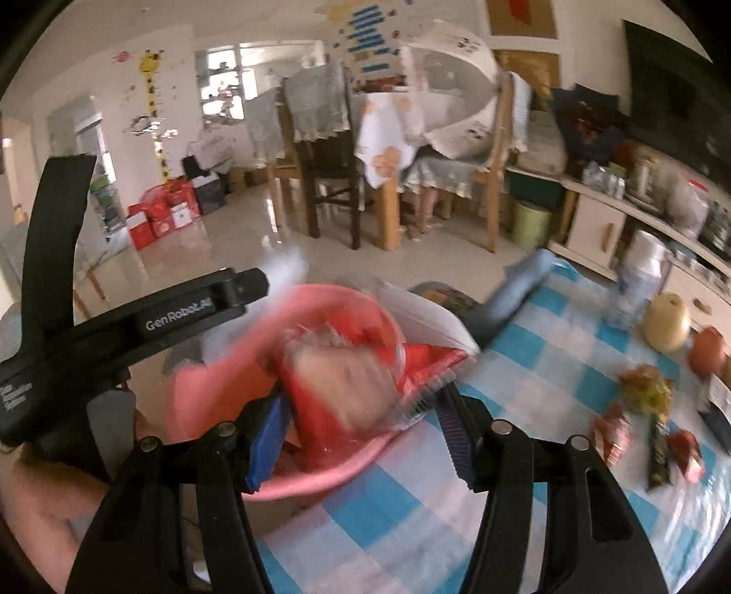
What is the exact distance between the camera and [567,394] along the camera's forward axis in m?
0.218

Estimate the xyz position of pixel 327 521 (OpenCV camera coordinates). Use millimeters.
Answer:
(-29, 158, 157)

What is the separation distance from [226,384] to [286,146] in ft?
4.392

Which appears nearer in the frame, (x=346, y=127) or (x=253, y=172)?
(x=346, y=127)

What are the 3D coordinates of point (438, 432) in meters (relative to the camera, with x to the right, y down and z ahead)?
(0.059, 0.108, 0.212)

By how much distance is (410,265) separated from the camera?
4.190ft

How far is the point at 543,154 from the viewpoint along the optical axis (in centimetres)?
105.4

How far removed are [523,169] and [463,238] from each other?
517mm

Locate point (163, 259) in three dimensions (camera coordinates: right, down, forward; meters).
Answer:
(-1.556, -0.331, 1.718)

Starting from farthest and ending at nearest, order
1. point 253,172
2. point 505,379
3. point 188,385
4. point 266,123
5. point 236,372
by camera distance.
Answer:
point 253,172 → point 266,123 → point 236,372 → point 505,379 → point 188,385

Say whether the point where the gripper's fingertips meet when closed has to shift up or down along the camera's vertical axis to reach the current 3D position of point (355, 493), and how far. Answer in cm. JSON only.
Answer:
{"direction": "down", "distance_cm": 10.6}

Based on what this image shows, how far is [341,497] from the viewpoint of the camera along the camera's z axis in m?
0.174

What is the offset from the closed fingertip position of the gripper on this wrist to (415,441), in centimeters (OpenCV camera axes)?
(3.7, 7.7, 7.9)

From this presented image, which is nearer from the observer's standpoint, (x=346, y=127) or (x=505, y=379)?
(x=505, y=379)

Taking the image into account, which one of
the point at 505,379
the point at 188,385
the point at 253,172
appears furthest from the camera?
the point at 253,172

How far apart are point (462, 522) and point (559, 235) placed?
4.567 feet

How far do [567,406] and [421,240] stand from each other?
1.333m

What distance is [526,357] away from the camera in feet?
0.866

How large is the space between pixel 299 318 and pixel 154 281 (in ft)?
5.810

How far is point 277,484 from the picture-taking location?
0.139 meters

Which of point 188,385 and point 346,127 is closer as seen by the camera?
point 188,385

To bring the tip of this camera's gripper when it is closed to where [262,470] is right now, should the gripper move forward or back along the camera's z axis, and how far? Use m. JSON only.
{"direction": "back", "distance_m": 0.059}

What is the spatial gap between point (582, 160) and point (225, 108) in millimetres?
3875

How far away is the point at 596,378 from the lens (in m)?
0.223

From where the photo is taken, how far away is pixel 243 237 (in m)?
1.800

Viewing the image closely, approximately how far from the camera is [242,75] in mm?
2635

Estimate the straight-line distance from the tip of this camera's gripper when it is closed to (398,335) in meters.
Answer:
0.102
